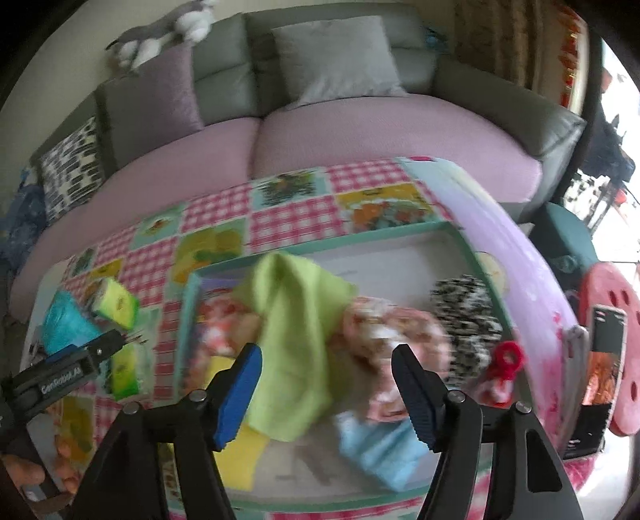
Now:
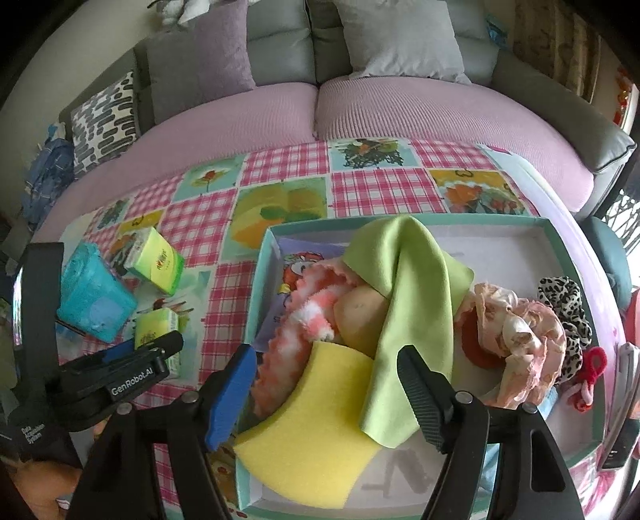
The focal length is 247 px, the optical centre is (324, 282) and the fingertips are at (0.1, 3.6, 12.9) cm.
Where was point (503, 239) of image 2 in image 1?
[404, 249]
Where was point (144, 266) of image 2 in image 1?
[106, 309]
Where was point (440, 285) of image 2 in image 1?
[303, 305]
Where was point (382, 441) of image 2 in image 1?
[267, 432]
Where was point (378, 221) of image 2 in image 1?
[263, 256]
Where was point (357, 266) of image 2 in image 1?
[241, 296]
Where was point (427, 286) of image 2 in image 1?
[296, 306]
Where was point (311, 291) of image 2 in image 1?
[218, 319]
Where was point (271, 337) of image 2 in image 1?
[191, 357]
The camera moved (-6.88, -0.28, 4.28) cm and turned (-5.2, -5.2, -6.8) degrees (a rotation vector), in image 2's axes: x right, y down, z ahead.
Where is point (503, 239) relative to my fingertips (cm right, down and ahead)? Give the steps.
In image 1: (404, 249)
Lens distortion: too large to triangulate
Estimated depth ~ 19.6 cm
Right of the camera ~ 17.9 cm
Down from the camera ~ -4.3 cm
Offset = (right, down, depth) - fingertips = (17.9, -4.3, 19.6) - (0.1, 3.6, 12.9) = (17.8, -7.9, 6.7) cm
If I closed now, would that point be between the fingertips? no
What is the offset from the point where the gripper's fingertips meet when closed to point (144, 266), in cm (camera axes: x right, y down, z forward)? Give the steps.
In image 1: (106, 309)
Lens distortion: too large to triangulate
Estimated depth ~ 18.4 cm
Right of the camera ~ -16.7 cm
Down from the camera ~ -1.5 cm
Offset = (right, down, depth) - fingertips = (-16.7, -1.5, 18.4) - (0.1, 3.6, 12.9) = (-16.8, -5.1, 5.5) cm
If I closed now, would that point be between the fingertips? no
